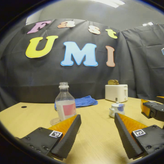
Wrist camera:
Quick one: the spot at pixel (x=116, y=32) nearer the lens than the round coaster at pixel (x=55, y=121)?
No
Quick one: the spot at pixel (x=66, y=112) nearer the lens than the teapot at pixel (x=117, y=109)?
Yes
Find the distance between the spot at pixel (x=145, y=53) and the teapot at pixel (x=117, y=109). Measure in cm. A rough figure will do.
It comes to 96 centimetres.
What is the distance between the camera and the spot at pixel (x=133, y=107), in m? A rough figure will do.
About 0.37 metres.
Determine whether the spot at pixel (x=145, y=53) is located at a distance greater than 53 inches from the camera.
No
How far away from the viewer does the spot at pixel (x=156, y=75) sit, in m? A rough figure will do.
Somewhere near 0.56 metres.
